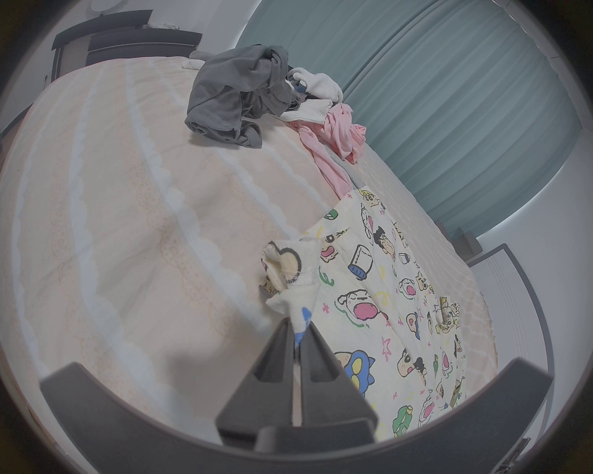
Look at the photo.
[request] closest to cam between the spot at pixel x=218, y=290 and the spot at pixel x=364, y=320?
[reply] The spot at pixel x=218, y=290.
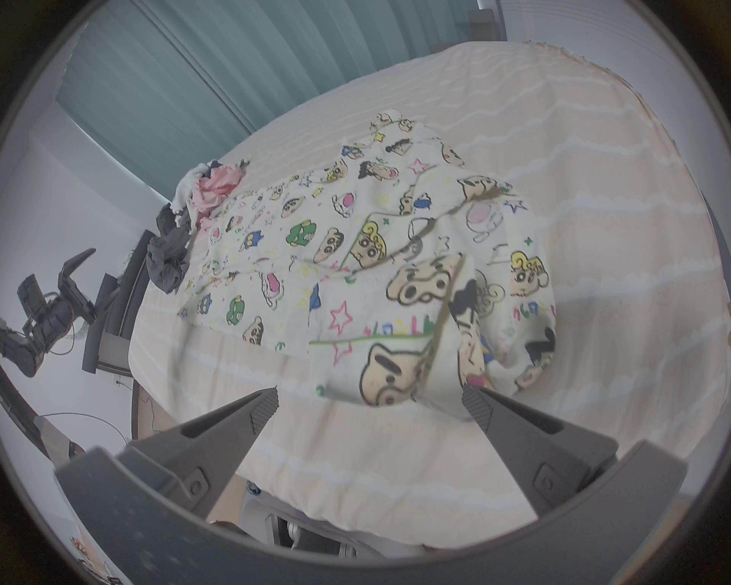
[request] closest to cam between the spot at pixel x=216, y=221 and the spot at pixel x=298, y=267?
[reply] The spot at pixel x=298, y=267.
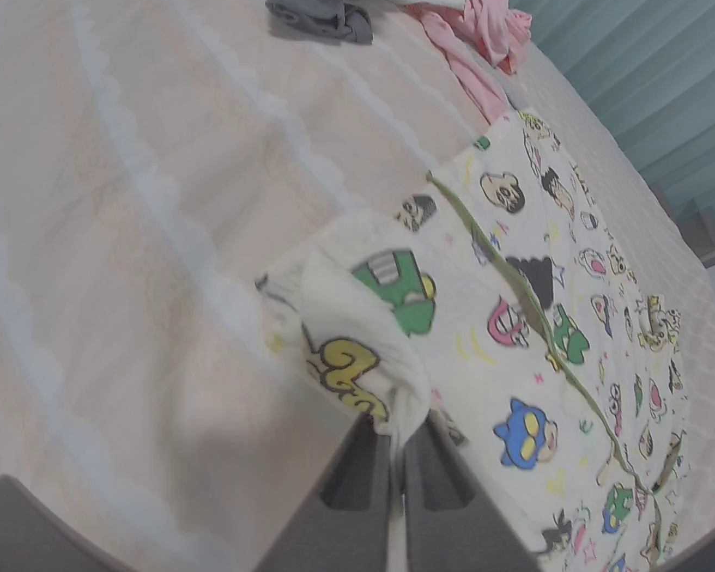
[request] closest to cam between the spot at pixel x=643, y=306 and the spot at pixel x=339, y=43?
[reply] The spot at pixel x=339, y=43.
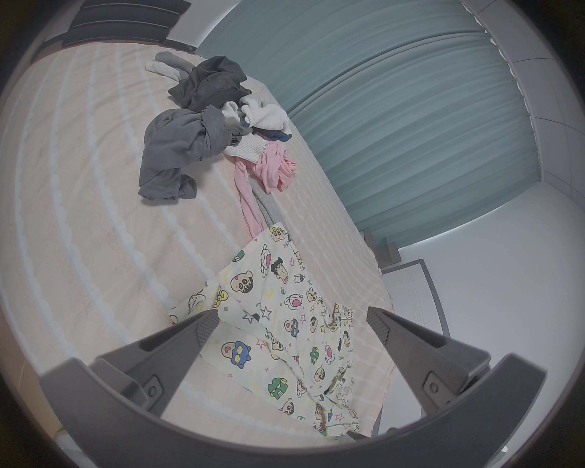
[request] closest to cam between the spot at pixel x=312, y=89 and the spot at pixel x=317, y=183?
[reply] The spot at pixel x=317, y=183.
